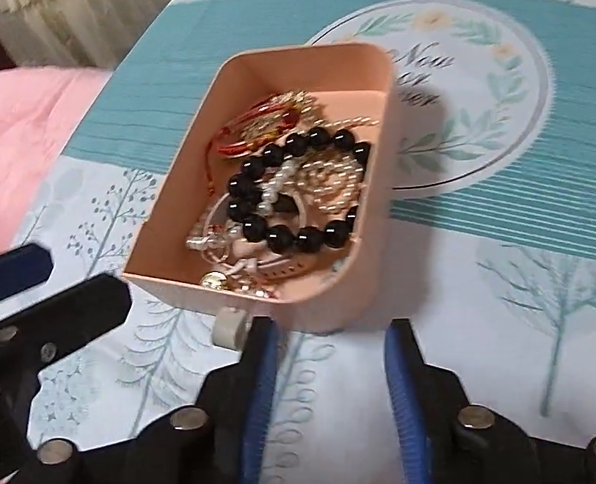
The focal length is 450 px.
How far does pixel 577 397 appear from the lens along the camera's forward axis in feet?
0.69

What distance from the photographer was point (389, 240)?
296 millimetres

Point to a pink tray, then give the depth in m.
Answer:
(376, 204), 0.272 m

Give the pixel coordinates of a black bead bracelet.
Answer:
[253,226]

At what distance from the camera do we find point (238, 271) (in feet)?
0.98

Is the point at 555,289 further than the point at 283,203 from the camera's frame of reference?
No

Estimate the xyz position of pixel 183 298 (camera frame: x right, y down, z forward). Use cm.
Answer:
(-7.6, 3.8, 29.3)

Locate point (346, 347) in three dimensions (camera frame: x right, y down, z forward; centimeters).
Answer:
(3.0, 6.5, 27.3)

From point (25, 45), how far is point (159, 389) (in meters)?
2.79

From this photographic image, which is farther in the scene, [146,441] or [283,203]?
[283,203]

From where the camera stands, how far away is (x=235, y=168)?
0.36 metres

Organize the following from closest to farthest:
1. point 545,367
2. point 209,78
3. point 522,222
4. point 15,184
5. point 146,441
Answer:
point 146,441 → point 545,367 → point 522,222 → point 209,78 → point 15,184

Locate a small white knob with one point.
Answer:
(231, 327)

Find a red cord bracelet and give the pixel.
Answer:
(255, 131)

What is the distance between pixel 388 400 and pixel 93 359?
240 mm

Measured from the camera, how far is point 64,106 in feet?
2.77

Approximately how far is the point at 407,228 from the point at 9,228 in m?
0.71

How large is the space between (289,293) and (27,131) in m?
0.84

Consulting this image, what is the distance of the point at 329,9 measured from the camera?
0.44 meters

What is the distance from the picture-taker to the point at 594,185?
25.7 cm

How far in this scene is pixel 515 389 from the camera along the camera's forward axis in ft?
0.74
